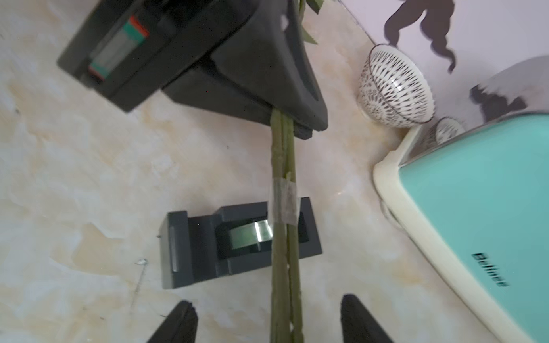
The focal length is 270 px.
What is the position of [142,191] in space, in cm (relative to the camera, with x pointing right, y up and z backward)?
(-11.0, -1.5, -21.9)

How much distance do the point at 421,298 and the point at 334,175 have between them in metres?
0.165

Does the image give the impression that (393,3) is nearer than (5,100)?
No

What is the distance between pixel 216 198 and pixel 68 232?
0.111 m

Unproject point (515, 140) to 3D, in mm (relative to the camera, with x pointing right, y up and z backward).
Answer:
(201, 24, -226)

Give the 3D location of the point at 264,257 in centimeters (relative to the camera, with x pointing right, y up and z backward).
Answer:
(-0.7, -5.6, -18.8)

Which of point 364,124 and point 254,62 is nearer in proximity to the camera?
point 254,62

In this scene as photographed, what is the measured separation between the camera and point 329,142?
0.336 m

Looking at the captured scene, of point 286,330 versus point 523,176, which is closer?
point 286,330

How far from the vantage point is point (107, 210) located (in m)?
0.203

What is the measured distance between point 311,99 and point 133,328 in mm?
188

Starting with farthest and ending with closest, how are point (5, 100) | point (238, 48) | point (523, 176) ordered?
point (523, 176), point (5, 100), point (238, 48)

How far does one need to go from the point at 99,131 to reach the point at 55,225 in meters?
0.075

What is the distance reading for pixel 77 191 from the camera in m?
0.198

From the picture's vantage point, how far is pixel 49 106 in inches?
8.16

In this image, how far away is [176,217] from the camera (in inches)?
6.68

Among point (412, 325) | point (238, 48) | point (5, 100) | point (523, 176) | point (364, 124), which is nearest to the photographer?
point (238, 48)

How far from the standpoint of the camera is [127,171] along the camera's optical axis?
219 millimetres

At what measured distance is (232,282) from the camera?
0.229 metres

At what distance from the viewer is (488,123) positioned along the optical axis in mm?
242

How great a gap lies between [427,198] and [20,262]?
0.359 metres

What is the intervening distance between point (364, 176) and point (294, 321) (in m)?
0.285

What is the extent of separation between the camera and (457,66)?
0.466 metres
